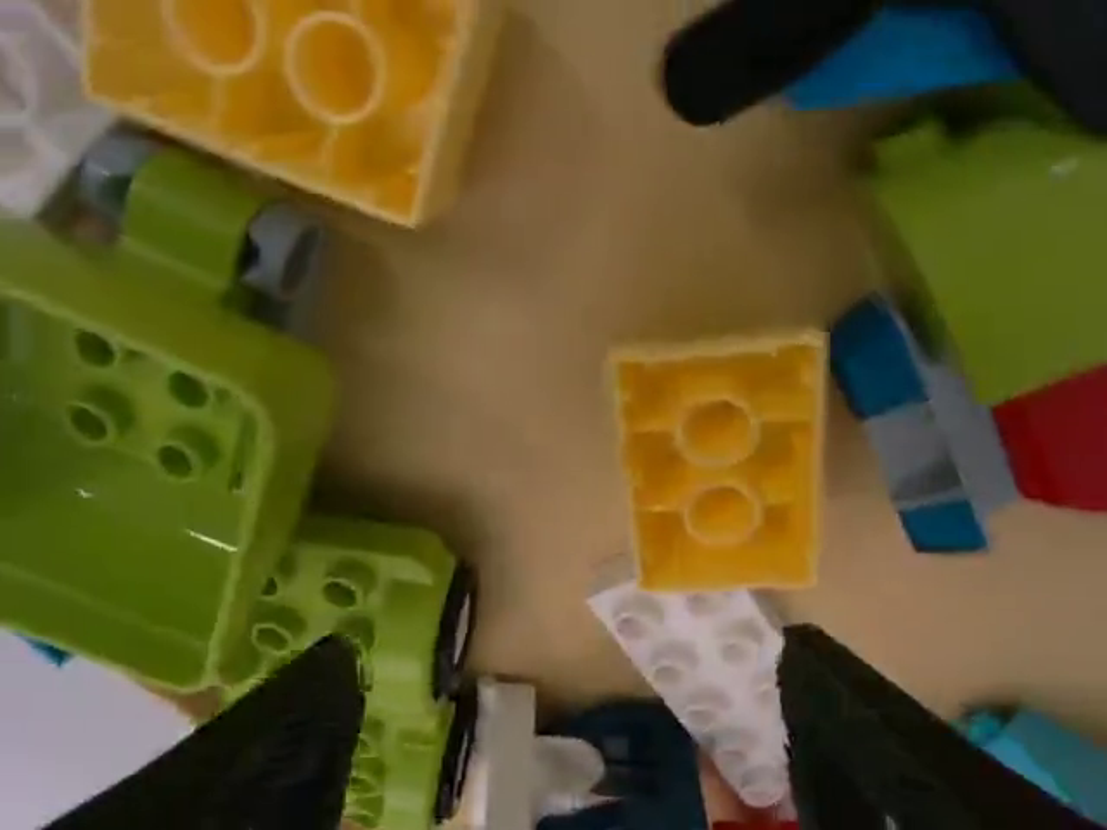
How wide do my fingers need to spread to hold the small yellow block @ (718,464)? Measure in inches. To fit around the small yellow block @ (718,464), the fingers should spread 1.3 inches.
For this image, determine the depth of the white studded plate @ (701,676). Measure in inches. The distance from the camera to the white studded plate @ (701,676) is 6.2 inches.
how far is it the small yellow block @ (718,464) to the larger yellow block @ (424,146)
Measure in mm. The vector from the small yellow block @ (718,464) to the larger yellow block @ (424,146) has a length of 69 millimetres.
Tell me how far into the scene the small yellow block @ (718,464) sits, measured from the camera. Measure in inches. Looking through the camera, the small yellow block @ (718,464) is about 4.6 inches away.
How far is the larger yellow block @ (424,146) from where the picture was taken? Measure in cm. The camera sees the larger yellow block @ (424,146) at a depth of 9.8 centimetres.
